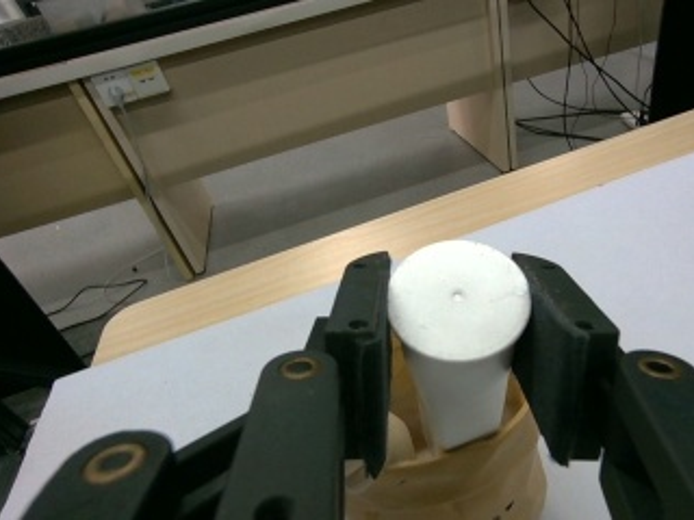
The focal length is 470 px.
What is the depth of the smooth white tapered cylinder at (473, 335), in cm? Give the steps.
Physical size ≈ 2.4 cm
Opposite edges: (411, 356), (528, 318)
Size in pixels = sqrt((528 - 411)^2 + (356 - 318)^2) = 123 px
Distance = focal length * physical size / size in pixels = 470 * 2.4 / 123 = 9.2 cm
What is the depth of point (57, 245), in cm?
213.9
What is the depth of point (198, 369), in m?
0.29
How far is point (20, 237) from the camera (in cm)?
230.4
